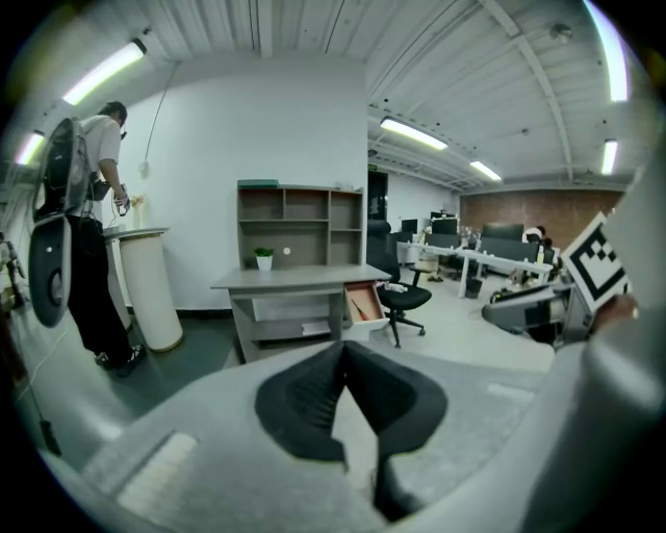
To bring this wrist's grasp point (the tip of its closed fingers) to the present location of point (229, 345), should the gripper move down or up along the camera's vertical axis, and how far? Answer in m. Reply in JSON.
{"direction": "down", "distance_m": 0.462}

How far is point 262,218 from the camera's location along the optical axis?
1.053 meters

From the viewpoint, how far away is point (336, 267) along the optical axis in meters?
1.158

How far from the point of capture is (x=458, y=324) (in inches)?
58.36

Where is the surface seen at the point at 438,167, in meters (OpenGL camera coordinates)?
(2.334, 2.251, -2.976)

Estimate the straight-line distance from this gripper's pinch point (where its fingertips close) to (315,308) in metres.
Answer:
1.232

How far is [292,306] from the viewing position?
122.8cm

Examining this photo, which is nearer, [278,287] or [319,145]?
[278,287]

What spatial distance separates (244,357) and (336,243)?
111.3 centimetres

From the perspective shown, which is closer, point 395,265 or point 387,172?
point 395,265

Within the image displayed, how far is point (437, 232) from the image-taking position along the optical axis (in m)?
2.676

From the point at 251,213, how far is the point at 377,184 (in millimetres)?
3779

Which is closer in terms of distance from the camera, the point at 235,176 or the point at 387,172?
the point at 235,176

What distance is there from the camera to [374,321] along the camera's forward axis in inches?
30.09

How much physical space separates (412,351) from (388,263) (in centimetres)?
88.5

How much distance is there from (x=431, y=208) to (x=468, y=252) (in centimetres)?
290.3

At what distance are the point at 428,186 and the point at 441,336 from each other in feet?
14.777

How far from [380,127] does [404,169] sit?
1856mm

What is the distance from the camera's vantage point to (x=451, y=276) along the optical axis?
3374 millimetres

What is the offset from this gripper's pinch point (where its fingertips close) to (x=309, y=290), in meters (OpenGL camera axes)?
(-0.165, -0.097, -0.722)

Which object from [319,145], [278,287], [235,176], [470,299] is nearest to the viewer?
[278,287]

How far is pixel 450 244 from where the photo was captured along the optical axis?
2.363 meters

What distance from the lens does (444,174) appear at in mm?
3544

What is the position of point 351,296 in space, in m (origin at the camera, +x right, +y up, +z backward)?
(0.076, -0.199, -0.933)

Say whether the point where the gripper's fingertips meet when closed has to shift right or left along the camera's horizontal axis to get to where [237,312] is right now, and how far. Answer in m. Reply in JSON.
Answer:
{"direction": "left", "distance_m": 0.593}

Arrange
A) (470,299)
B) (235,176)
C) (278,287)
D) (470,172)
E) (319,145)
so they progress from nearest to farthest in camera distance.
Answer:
(278,287) < (235,176) < (319,145) < (470,299) < (470,172)

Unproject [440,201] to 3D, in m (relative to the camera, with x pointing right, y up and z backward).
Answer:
(3.274, 1.987, -4.351)
